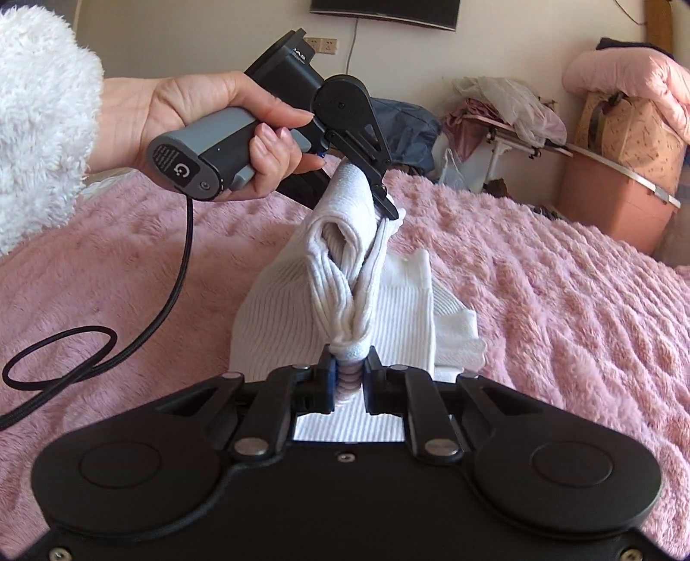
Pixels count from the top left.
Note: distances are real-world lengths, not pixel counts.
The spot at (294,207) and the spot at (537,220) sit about 640 mm from each other.
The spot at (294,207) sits 527 mm from the camera.
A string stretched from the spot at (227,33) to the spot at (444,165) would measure 1434 mm.
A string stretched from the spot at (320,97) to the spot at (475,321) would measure 262 mm.
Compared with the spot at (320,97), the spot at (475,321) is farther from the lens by 99 mm.
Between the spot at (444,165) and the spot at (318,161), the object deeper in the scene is the spot at (444,165).
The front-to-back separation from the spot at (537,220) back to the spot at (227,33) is 594 mm.
